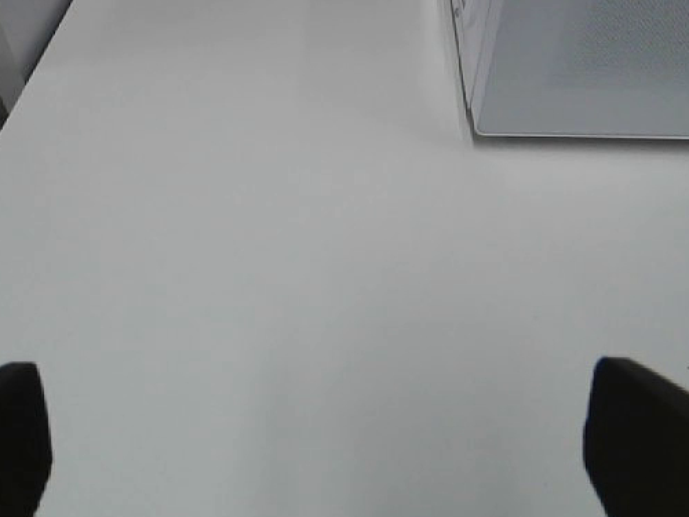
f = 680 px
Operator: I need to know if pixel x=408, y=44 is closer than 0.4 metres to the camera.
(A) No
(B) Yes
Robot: A
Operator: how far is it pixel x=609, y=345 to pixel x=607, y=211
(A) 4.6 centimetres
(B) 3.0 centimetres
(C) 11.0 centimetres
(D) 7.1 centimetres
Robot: C
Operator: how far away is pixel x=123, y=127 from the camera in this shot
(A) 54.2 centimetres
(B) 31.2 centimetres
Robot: A
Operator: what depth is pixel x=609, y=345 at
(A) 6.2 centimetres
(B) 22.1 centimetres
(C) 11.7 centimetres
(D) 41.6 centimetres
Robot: D
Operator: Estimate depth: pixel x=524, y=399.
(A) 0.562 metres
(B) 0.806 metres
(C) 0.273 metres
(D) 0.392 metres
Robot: D
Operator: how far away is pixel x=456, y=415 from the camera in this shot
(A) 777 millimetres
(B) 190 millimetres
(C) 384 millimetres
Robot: C
